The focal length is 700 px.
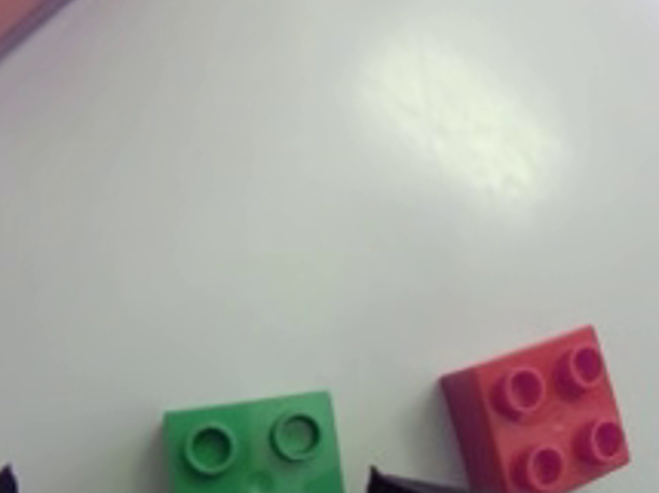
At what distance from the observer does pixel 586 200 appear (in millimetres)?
173

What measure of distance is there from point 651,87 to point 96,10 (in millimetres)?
157

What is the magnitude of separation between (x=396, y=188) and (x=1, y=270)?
0.302ft

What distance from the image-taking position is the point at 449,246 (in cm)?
16.2

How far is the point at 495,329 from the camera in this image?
15.8cm

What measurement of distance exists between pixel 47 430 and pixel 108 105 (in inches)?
3.00

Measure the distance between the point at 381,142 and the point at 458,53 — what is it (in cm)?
3.6

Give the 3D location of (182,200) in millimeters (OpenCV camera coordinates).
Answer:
(-32, -10, 152)

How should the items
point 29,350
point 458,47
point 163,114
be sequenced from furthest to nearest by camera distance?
1. point 458,47
2. point 163,114
3. point 29,350

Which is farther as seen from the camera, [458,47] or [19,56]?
[458,47]

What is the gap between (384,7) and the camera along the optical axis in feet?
0.582

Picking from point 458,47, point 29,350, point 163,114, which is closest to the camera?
point 29,350

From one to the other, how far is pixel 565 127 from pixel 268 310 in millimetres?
95

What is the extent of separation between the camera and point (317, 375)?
0.483 feet

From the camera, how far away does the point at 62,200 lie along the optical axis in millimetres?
147

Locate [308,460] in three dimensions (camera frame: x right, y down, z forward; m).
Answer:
(-0.003, 0.039, 0.124)

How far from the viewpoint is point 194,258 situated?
5.87 inches

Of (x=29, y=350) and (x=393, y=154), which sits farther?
(x=393, y=154)

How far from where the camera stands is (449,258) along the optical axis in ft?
0.527

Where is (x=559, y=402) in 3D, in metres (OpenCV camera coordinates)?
(0.049, 0.031, 0.137)

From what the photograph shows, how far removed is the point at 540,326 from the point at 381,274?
0.041 metres

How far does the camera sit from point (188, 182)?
15.4cm
